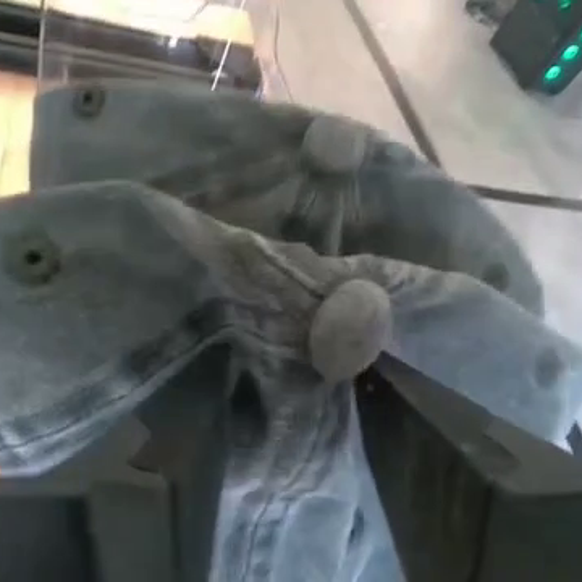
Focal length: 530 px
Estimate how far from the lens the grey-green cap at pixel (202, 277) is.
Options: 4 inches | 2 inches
4 inches
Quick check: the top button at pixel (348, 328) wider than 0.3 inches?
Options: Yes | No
Yes
